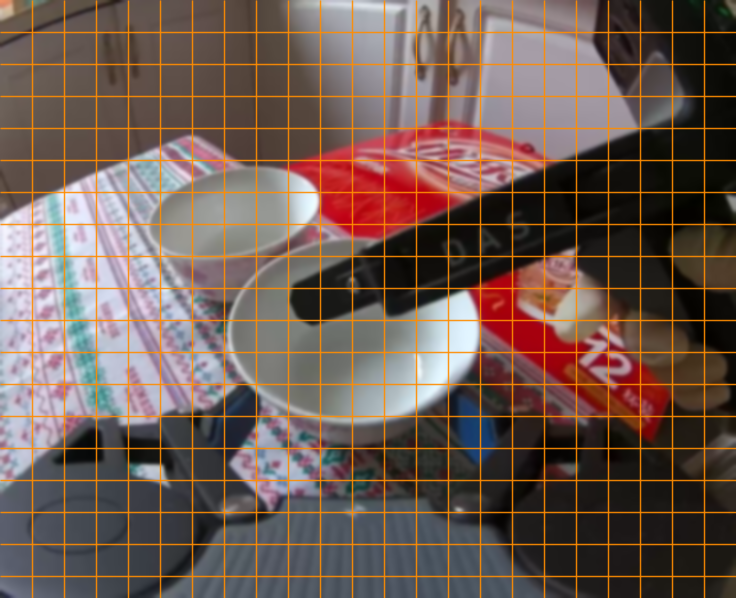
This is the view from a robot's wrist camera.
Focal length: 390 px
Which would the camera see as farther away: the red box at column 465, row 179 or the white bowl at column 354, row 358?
The red box
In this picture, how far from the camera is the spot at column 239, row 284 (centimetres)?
Around 21.5 centimeters
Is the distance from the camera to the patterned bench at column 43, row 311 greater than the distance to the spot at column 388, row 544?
Yes
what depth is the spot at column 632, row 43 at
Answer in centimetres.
Around 9.1 centimeters
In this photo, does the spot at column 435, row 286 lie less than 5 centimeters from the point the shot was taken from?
No
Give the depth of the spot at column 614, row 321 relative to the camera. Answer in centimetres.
Around 27.2 centimeters
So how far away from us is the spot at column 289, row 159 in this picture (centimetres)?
Around 108.9 centimeters
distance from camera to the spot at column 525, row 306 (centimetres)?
Around 27.7 centimeters
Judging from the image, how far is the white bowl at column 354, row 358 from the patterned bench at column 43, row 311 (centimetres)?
Around 24.8 centimeters
